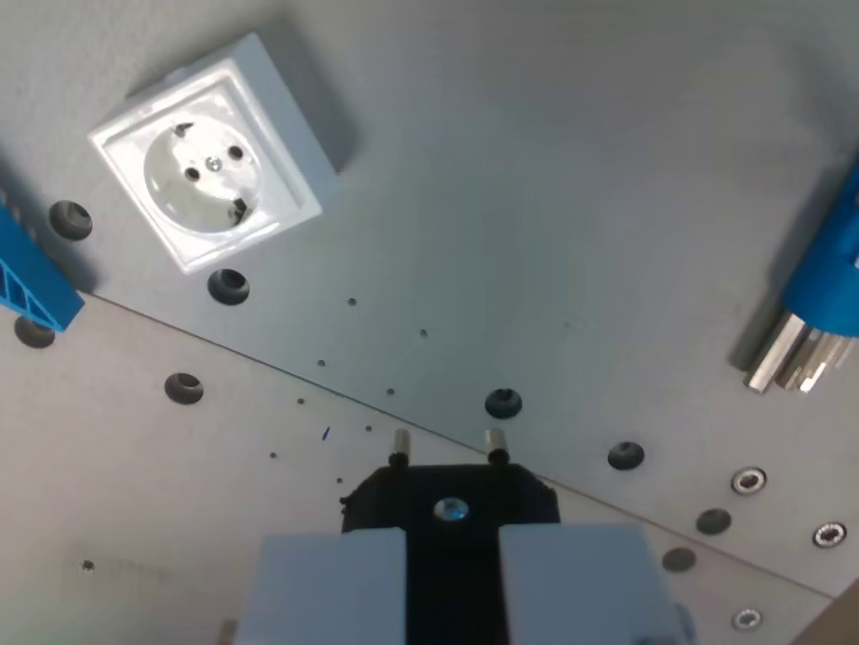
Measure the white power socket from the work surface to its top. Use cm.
5.0
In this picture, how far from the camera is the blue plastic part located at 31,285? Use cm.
33.3
